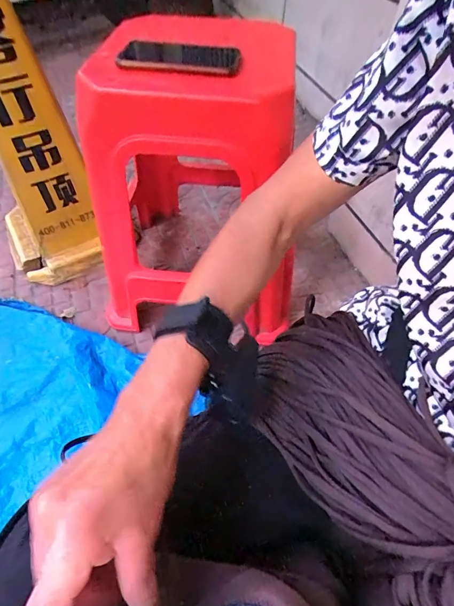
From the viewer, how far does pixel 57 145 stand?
715 mm

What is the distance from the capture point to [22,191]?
744 millimetres

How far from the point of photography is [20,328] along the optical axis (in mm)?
746

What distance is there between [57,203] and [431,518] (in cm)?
83.6

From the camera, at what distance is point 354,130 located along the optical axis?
0.238m

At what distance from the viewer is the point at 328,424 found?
28.6 cm

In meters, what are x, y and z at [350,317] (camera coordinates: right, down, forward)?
(0.132, 0.016, 0.391)

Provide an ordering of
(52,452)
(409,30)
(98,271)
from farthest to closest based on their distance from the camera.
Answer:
1. (98,271)
2. (52,452)
3. (409,30)

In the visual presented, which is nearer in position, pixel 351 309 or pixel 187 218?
pixel 351 309

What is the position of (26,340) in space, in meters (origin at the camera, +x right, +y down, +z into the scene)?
(-0.399, 0.074, 0.732)

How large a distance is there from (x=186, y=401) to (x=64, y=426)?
1.735ft

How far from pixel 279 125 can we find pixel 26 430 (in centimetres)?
65.9

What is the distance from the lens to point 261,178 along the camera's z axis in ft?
1.904

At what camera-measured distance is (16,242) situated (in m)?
0.889

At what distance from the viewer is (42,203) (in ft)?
2.552

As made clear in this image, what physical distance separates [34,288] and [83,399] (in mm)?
344

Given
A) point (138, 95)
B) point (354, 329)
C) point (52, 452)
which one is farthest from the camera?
point (52, 452)

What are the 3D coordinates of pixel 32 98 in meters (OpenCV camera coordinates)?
(-0.347, -0.365, 0.655)

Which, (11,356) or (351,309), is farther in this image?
(11,356)

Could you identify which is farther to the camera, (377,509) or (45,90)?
(45,90)

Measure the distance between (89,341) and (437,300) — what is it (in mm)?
644

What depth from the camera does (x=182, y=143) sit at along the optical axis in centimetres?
50.0

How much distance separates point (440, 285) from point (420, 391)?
103 millimetres
